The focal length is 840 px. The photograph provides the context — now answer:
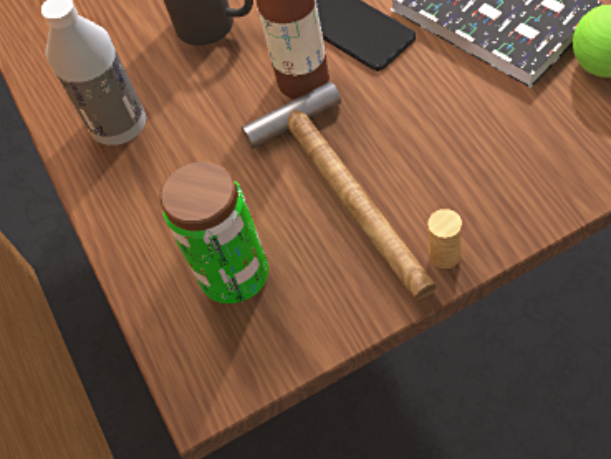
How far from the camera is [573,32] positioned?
0.932 m

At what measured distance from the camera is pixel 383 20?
0.992 m

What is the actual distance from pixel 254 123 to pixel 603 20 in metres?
0.384

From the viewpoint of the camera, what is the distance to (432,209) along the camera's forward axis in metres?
0.853

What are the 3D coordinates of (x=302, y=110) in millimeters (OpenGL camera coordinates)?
(-2, 128, -916)

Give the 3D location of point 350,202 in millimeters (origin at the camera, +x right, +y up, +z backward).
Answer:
(45, 27, -846)

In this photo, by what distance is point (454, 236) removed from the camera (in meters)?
0.767

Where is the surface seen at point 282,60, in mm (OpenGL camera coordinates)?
(-23, 179, -908)

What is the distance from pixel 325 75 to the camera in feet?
3.107

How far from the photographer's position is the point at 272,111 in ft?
3.014

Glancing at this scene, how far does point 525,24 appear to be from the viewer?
0.941 metres

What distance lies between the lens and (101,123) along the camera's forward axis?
0.925m

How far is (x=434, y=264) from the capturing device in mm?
817
